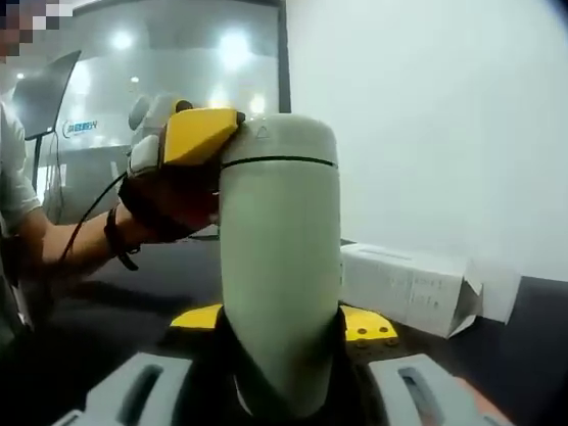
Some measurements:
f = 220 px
Operator: From the camera's point of view, which is nearer: the cup at column 281, row 261 or the spot at column 426, row 300?
[A] the spot at column 426, row 300
[B] the cup at column 281, row 261
Robot: B
Operator: From the camera's point of view, which is nearer: the spot at column 263, row 157 or the spot at column 330, row 48?
[A] the spot at column 263, row 157
[B] the spot at column 330, row 48
Robot: A
Operator: From the camera's point of view, which is nearer: the spot at column 131, row 282 or the spot at column 148, row 258?
[A] the spot at column 131, row 282
[B] the spot at column 148, row 258
Robot: A
Operator: From the camera's point of view, which is nearer: the spot at column 275, row 228 or the spot at column 330, row 111?
[A] the spot at column 275, row 228
[B] the spot at column 330, row 111
Robot: A
